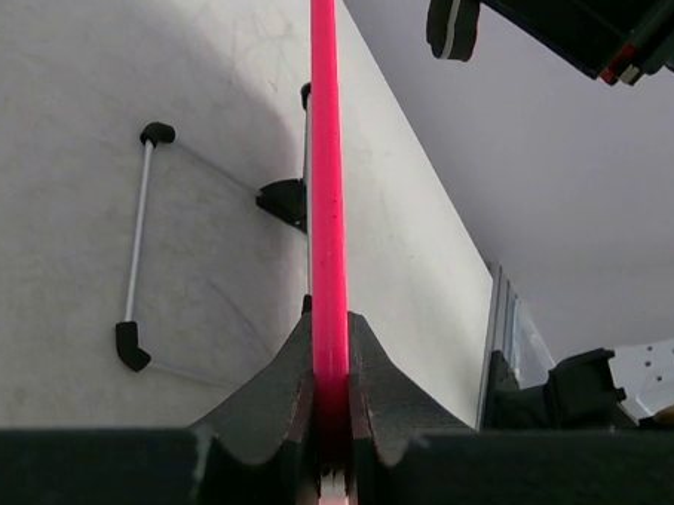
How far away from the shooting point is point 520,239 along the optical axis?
2.960ft

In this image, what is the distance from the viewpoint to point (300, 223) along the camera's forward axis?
1.510ft

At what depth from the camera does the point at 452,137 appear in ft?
2.788

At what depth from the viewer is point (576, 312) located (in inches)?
36.93

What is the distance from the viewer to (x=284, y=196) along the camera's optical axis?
0.442m

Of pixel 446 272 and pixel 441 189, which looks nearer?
pixel 446 272

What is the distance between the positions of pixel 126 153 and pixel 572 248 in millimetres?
730

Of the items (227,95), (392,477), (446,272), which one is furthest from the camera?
(446,272)

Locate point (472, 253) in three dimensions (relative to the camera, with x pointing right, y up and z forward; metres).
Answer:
(0.201, -0.001, 0.864)

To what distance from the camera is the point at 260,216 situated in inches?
16.91

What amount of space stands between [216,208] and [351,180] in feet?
0.733

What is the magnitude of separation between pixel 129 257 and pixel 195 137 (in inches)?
4.63

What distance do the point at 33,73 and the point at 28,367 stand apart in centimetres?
15.6

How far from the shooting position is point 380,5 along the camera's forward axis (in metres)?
0.787

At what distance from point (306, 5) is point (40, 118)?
0.428m

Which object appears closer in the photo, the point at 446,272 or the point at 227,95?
the point at 227,95

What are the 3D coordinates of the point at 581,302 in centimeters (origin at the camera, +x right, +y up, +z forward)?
(39.1, -8.0, 92.6)

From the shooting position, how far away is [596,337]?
3.117 ft

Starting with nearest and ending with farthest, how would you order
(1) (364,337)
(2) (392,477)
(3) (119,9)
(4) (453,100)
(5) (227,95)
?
1. (2) (392,477)
2. (1) (364,337)
3. (3) (119,9)
4. (5) (227,95)
5. (4) (453,100)

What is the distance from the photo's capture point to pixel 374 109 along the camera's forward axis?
71.9 cm

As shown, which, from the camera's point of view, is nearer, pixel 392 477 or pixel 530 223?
pixel 392 477

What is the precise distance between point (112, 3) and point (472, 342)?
54.7 centimetres

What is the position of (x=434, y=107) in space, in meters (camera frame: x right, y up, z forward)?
(0.139, 0.207, 0.836)
